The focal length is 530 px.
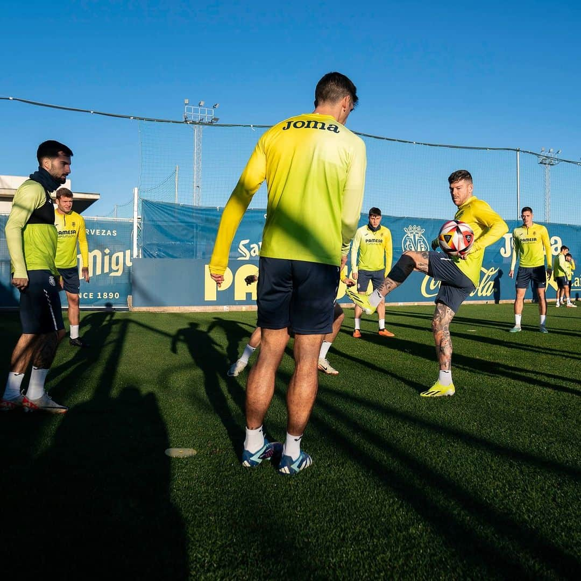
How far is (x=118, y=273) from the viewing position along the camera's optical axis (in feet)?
49.0

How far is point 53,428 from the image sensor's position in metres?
3.52

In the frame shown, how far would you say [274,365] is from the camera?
2777 mm

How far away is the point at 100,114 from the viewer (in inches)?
521

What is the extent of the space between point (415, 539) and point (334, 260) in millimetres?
1363

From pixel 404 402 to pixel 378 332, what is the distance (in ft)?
18.1

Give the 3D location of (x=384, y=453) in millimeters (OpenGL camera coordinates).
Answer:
(544, -940, -3031)

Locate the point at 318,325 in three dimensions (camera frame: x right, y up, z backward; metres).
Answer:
(0.15, -0.18, -2.72)

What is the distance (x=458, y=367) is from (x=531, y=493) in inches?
145

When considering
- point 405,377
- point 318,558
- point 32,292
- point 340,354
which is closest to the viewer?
point 318,558

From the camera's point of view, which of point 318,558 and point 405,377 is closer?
point 318,558

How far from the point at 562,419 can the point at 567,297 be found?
53.6 feet

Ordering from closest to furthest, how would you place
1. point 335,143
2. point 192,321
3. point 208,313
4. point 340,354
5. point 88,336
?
point 335,143, point 340,354, point 88,336, point 192,321, point 208,313

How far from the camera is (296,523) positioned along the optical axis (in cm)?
219

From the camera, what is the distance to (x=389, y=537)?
207 cm

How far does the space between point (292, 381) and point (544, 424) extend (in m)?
2.05

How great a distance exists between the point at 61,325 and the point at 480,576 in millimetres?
3591

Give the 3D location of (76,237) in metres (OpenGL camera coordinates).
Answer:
(-3.33, 0.82, -8.19)

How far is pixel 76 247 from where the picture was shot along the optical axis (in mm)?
8234

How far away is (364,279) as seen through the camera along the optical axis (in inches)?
408

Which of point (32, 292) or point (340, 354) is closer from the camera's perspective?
point (32, 292)

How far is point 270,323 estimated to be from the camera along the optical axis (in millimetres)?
2729

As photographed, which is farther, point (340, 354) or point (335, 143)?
point (340, 354)
